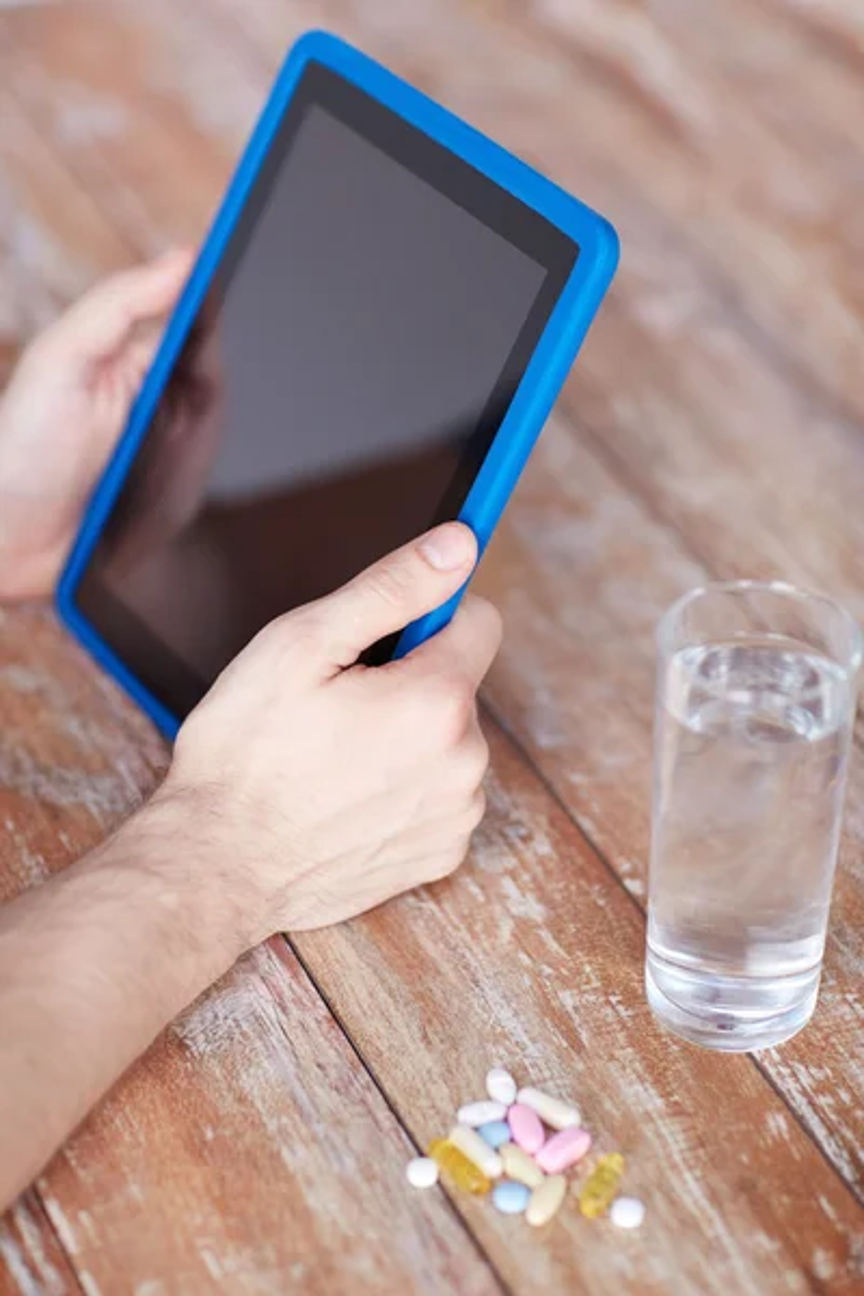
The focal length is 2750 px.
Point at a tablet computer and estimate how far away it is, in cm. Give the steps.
Pixel: (331, 376)
Edge pixels: (130, 687), (480, 137)
Size in pixels = √((480 - 130)² + (687 - 137)²) = 652 px
Actual size ≈ 23.7 cm
Depth = focal length × actual size / size in pixels = 2750 × 23.7 / 652 = 100.0 cm
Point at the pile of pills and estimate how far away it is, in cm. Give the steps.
Pixel: (525, 1156)
Edge pixels: (437, 1139), (644, 1208)
Size in pixels = √((644 - 437)² + (1208 - 1139)²) = 218 px
Actual size ≈ 6.8 cm
Depth = focal length × actual size / size in pixels = 2750 × 6.8 / 218 = 85.8 cm
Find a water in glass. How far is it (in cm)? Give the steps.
Pixel: (746, 834)
Edge pixels: (729, 1046), (763, 636)
Size in pixels = √((763 - 729)² + (1046 - 636)²) = 411 px
Actual size ≈ 12.8 cm
Depth = focal length × actual size / size in pixels = 2750 × 12.8 / 411 = 85.6 cm
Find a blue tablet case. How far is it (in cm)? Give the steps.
Pixel: (523, 402)
Edge pixels: (89, 649), (517, 163)
Size in pixels = √((517 - 89)² + (649 - 163)²) = 648 px
Actual size ≈ 21.6 cm
Depth = focal length × actual size / size in pixels = 2750 × 21.6 / 648 = 91.7 cm
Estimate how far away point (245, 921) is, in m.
0.92
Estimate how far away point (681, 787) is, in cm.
85.3
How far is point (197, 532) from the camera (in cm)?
102.6
